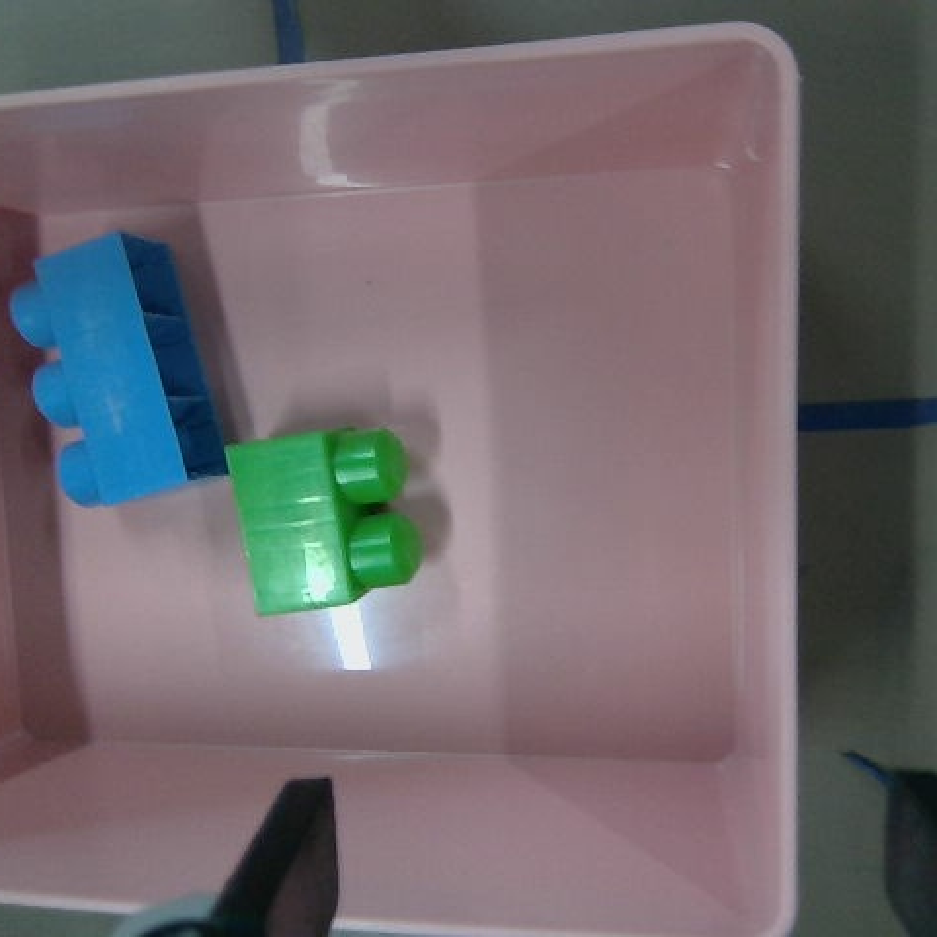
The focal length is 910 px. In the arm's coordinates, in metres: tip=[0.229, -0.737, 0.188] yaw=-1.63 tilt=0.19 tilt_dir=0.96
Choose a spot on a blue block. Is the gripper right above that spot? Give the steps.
Blue block: at (102, 303)
Where the gripper would land: (652, 615)
Offset right in the image ≈ -0.195 m
Offset up in the image ≈ 0.121 m
Image right, in the arm's axes = (cos(yaw), sin(yaw)) = (cos(-1.63), sin(-1.63)) = (-0.059, -0.998)
Image up, in the arm's axes = (-sin(yaw), cos(yaw)) = (0.998, -0.059)
Move = offset right × image right + offset up × image up = -0.195 × (-0.059, -0.998) + 0.121 × (0.998, -0.059) = (0.132, 0.187) m
Goal = tip + move = (0.229, -0.737) + (0.132, 0.187) = (0.361, -0.550) m
Distance to move = √(0.132² + 0.187²) = 0.229 m
Lined up (within 0.02 m)? 0.229 ≥ 0.02, so no
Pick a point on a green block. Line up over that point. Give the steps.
Green block: at (311, 488)
Where the gripper would land: (652, 615)
Offset right in the image ≈ -0.117 m
Offset up in the image ≈ 0.051 m
Image right, in the arm's axes = (cos(yaw), sin(yaw)) = (cos(-1.63), sin(-1.63)) = (-0.059, -0.998)
Image up, in the arm's axes = (-sin(yaw), cos(yaw)) = (0.998, -0.059)
Move = offset right × image right + offset up × image up = -0.117 × (-0.059, -0.998) + 0.051 × (0.998, -0.059) = (0.058, 0.114) m
Goal = tip + move = (0.229, -0.737) + (0.058, 0.114) = (0.287, -0.623) m
Distance to move = √(0.058² + 0.114²) = 0.128 m
Lined up already (within 0.02 m)? 0.128 ≥ 0.02, so no
